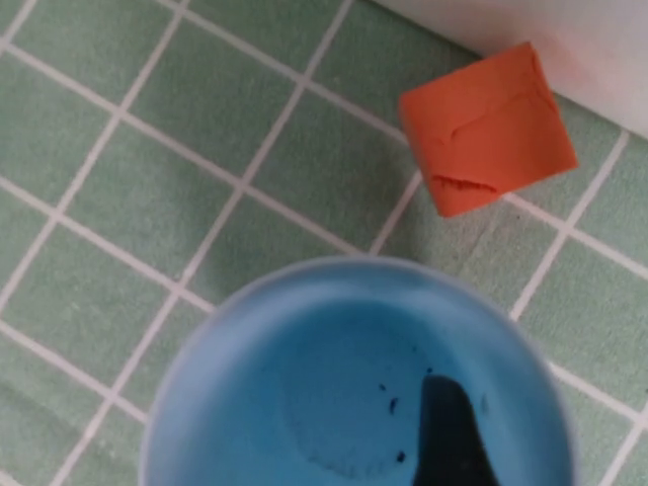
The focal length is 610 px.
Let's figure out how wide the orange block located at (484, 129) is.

4.4 cm

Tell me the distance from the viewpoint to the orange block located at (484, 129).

18.8 cm

